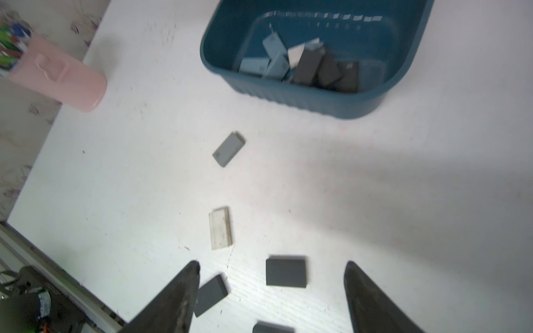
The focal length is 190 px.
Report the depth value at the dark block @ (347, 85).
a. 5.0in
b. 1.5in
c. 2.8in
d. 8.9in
d. 8.9in
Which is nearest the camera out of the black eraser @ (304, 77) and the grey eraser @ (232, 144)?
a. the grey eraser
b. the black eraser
b. the black eraser
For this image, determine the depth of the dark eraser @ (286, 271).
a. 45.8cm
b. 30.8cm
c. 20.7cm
c. 20.7cm
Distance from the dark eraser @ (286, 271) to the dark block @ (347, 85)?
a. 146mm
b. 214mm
b. 214mm
